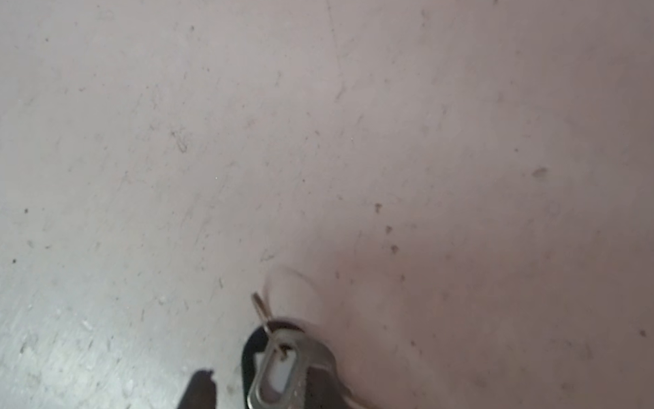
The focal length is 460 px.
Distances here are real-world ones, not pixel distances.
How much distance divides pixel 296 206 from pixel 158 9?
7.7 centimetres

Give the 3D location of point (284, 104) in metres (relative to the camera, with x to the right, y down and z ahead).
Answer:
(-0.014, -0.029, 0.138)

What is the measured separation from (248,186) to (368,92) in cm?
4.5

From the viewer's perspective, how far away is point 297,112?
0.451ft

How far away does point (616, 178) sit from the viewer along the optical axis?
13.4 centimetres

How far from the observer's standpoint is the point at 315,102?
0.137 meters

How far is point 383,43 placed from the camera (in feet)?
0.449

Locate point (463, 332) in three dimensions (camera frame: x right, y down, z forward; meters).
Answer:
(0.035, 0.031, 0.135)

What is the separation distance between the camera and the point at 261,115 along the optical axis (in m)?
0.138

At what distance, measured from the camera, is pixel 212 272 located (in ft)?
0.452

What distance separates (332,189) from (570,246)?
63 millimetres

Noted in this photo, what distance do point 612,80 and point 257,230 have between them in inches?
4.13

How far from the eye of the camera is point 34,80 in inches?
5.57

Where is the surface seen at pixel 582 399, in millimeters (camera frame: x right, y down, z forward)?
(62, 44, 133)

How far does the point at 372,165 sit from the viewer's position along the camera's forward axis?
13.6 cm

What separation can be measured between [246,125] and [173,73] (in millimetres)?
30

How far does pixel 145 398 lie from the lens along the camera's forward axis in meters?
0.138

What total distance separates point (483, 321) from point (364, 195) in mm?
43
